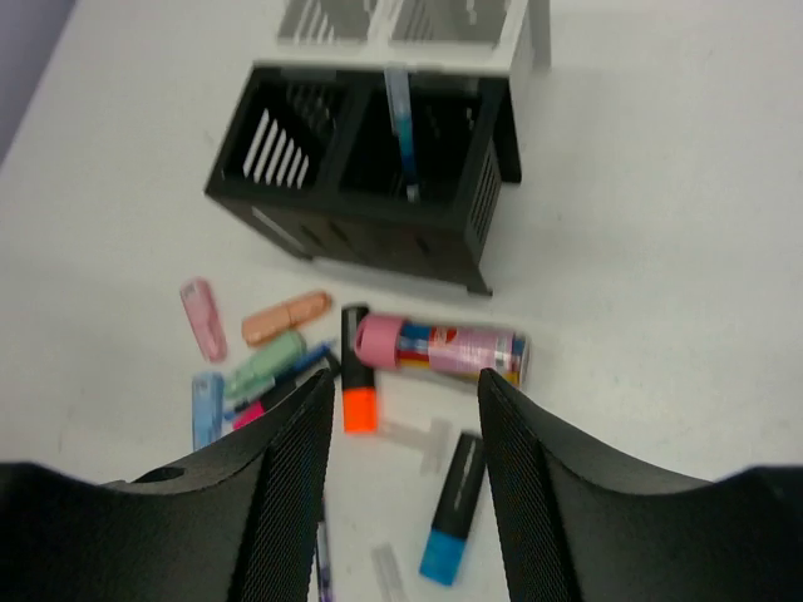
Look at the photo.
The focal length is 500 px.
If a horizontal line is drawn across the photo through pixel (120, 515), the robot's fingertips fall above it.
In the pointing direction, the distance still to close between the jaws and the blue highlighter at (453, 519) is 2.6 cm.
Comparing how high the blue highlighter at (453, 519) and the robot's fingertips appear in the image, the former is lower.
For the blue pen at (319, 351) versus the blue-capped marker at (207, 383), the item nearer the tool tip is the blue pen.
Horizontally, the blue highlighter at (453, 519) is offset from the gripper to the right.
